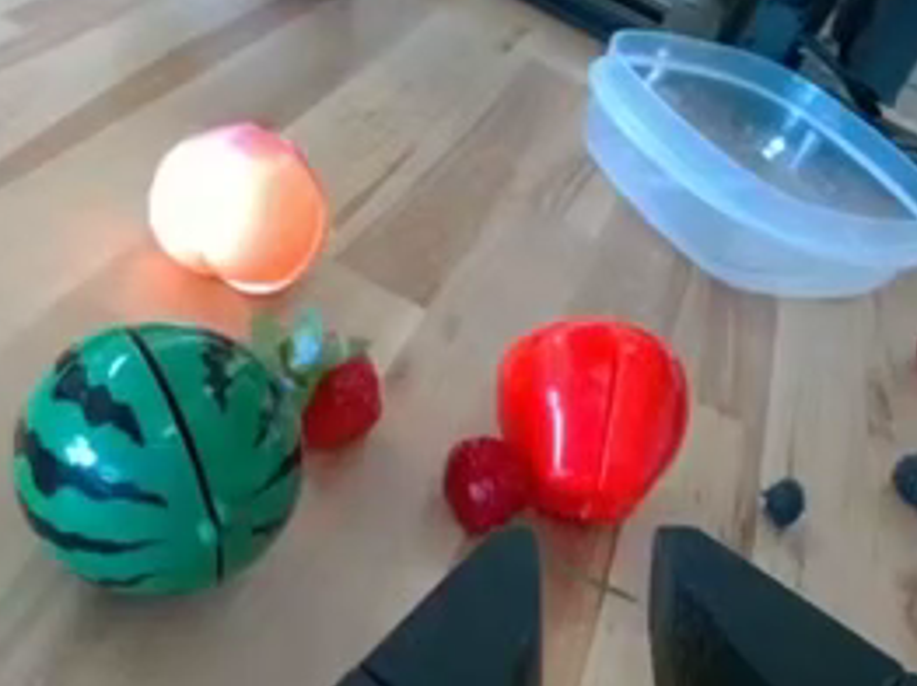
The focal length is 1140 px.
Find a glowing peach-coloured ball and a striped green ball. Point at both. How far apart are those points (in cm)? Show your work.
Glowing peach-coloured ball: pixel (236, 201), depth ≈ 33.8 cm
Striped green ball: pixel (159, 435), depth ≈ 22.7 cm
Offset in the image plane ≈ 6.6 cm
Depth offset = 33.8 - 22.7 = 11.1 cm
Total distance = √(offset in the image plane² + depth offset²) = √(6.6² + 11.1²) = 12.9 cm
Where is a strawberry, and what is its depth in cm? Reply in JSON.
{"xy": [484, 477], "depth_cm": 31.5}
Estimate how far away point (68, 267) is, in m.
0.337
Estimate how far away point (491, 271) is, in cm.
43.4
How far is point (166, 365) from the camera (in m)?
0.234
